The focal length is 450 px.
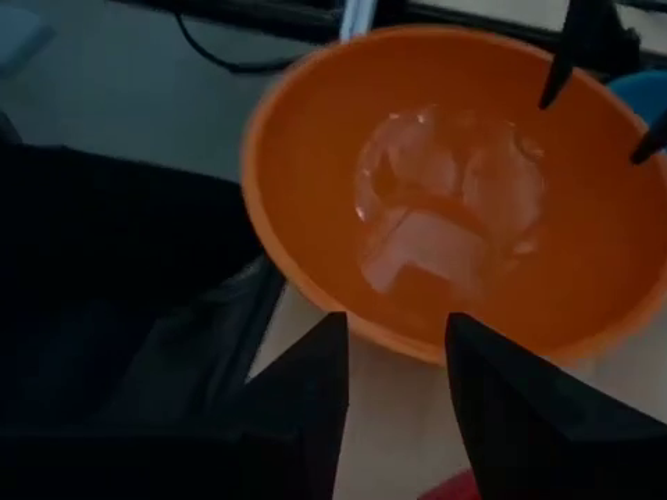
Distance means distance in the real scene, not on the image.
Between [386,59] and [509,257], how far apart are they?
0.147m

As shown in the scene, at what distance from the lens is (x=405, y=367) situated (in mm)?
264

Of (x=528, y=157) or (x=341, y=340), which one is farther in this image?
(x=528, y=157)

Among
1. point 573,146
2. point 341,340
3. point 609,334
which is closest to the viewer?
point 341,340

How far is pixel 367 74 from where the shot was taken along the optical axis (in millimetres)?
281

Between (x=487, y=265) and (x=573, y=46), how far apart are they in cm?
13.3

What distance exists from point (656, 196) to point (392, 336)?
16.5cm

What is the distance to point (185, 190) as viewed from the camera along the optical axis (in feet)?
1.193

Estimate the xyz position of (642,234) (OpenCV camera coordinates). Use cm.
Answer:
(16.1, -0.8, 22.7)

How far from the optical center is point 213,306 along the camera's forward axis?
0.294m

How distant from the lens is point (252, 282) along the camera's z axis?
0.293 metres

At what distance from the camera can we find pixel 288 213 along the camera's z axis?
24.2 centimetres

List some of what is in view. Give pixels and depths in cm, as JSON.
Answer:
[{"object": "orange bowl", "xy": [462, 181], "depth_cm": 30.1}]

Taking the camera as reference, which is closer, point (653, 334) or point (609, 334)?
point (609, 334)

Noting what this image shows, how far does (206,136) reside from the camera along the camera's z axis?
106.7 centimetres

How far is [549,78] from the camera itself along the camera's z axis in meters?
0.206

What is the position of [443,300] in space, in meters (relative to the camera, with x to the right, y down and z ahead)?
(0.067, 0.031, 0.270)
